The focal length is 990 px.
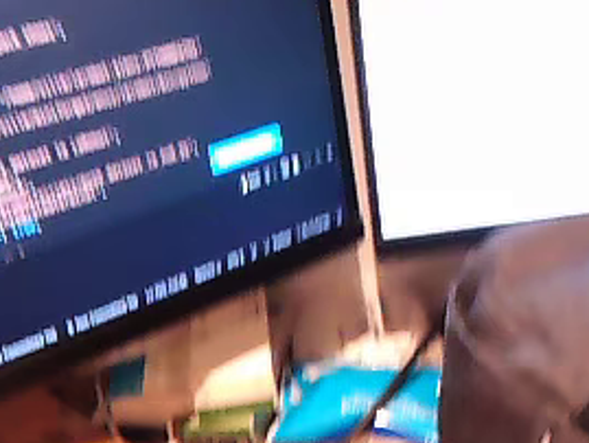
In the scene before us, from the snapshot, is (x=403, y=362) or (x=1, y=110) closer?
(x=1, y=110)

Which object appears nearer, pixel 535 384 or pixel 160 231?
pixel 535 384

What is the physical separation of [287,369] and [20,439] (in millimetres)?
171

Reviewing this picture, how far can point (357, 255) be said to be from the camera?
0.642 m

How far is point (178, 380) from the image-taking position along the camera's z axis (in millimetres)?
601

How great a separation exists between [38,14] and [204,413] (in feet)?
0.863

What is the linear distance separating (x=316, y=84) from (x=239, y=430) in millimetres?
214

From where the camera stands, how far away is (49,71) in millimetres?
465

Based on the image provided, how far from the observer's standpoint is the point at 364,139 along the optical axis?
58.5 cm

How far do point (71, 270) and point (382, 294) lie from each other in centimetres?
24.2

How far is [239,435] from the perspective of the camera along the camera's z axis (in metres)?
0.604

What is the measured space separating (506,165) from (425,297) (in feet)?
0.399

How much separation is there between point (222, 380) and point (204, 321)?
56mm

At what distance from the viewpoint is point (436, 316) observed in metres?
0.676

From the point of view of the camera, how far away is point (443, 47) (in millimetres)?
567

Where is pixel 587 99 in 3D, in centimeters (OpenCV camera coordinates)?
(17.5, -7.3, 58.1)

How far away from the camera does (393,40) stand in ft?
1.850

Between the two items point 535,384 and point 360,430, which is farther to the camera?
point 360,430

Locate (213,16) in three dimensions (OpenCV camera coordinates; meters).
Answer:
(-0.040, -0.102, 0.508)

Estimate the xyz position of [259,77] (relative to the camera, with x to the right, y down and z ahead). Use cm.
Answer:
(-1.8, -7.6, 53.4)

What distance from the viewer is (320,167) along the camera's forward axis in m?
0.573
